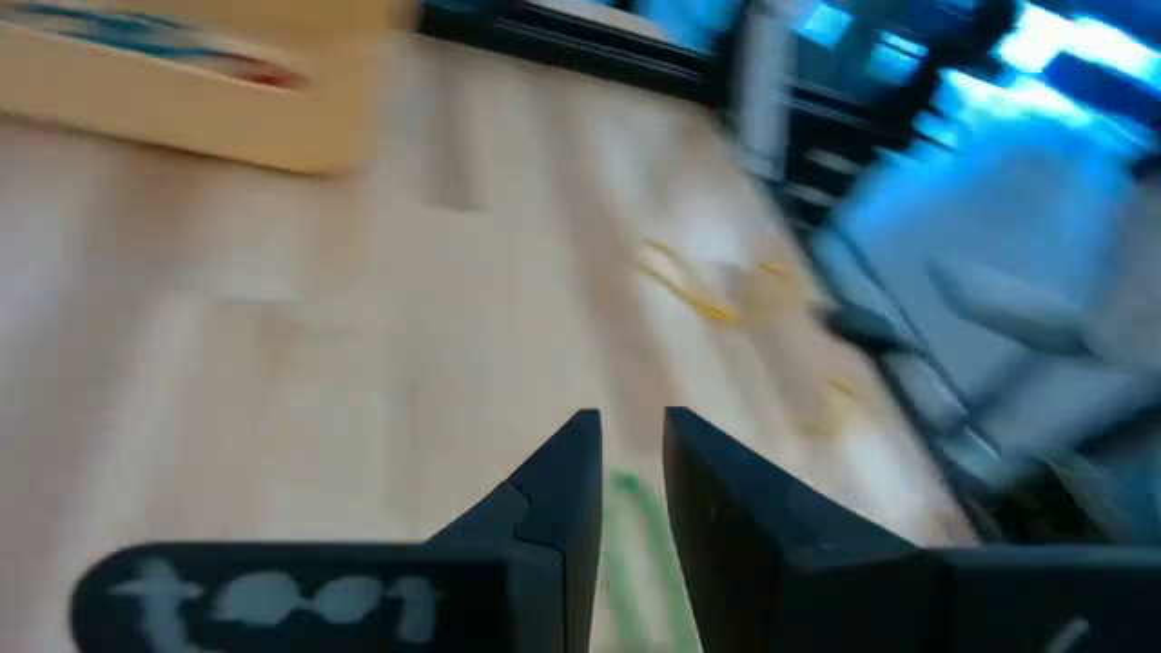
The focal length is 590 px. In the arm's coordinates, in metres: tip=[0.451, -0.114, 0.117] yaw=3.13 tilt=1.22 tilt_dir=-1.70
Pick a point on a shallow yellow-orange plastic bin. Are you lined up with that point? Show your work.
Shallow yellow-orange plastic bin: pixel (95, 87)
Spot straight below the gripper: below the image
Error right in the image ≈ -0.208 m
Error up in the image ≈ 0.182 m
Image right, in the arm's axes = (cos(yaw), sin(yaw)) = (cos(3.13), sin(3.13)) = (-1.000, 0.012)
Image up, in the arm's axes = (-sin(yaw), cos(yaw)) = (-0.012, -1.000)
Move = error right × image right + error up × image up = -0.208 × (-1.000, 0.012) + 0.182 × (-0.012, -1.000) = (0.206, -0.184) m
New position = tip + move = (0.451, -0.114) + (0.206, -0.184) = (0.657, -0.298) m
Distance to move = √(0.206² + (-0.184)²) = 0.276 m
Lined up (within 0.02 m)? 0.276 ≥ 0.02, so no
